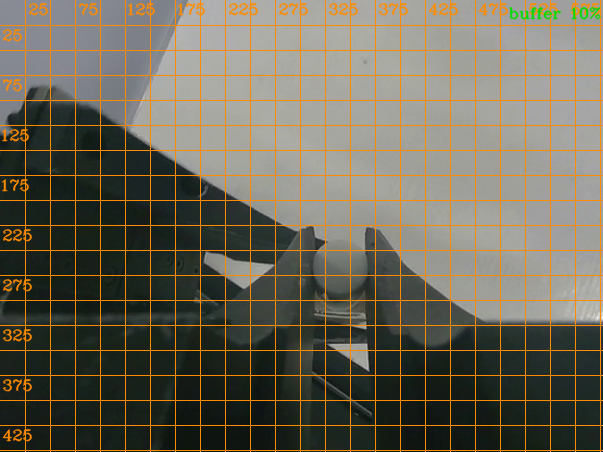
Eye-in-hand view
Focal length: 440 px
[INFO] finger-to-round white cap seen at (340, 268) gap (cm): 3.1
